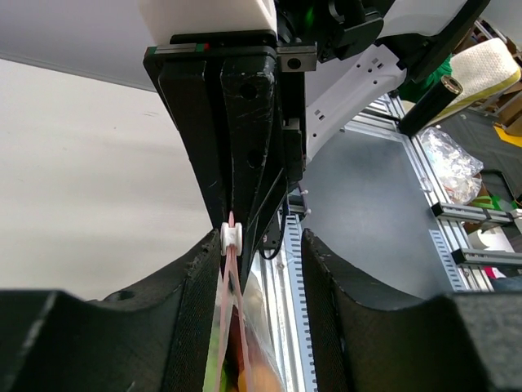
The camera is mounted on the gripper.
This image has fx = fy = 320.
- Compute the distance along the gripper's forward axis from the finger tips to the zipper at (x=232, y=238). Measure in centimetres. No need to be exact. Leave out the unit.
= 1
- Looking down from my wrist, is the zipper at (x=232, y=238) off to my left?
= Yes
